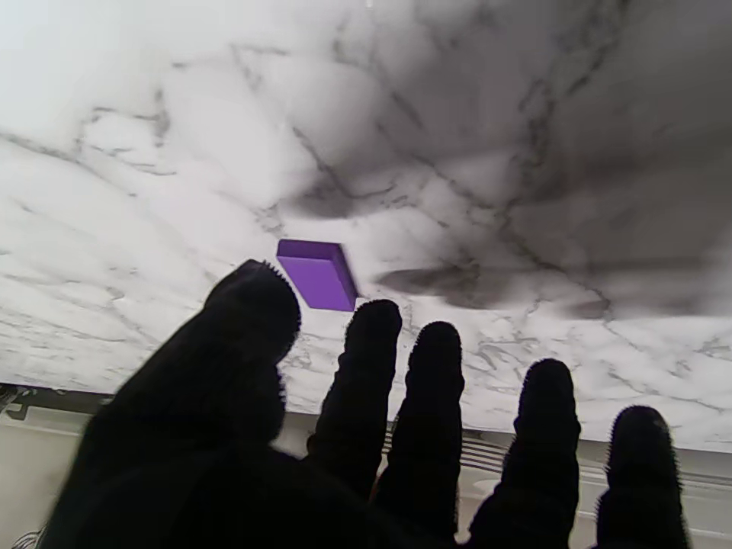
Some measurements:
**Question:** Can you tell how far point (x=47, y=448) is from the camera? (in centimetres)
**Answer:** About 71.8 cm.

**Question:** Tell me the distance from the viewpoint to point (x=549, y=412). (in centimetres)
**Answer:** 12.1 cm.

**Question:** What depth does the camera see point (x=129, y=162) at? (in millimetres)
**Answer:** I'd estimate 121 mm.

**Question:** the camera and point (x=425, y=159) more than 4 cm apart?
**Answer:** yes

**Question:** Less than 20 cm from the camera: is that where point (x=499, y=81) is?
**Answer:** yes

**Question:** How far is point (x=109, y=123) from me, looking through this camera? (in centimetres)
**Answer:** It's about 10.9 cm away.

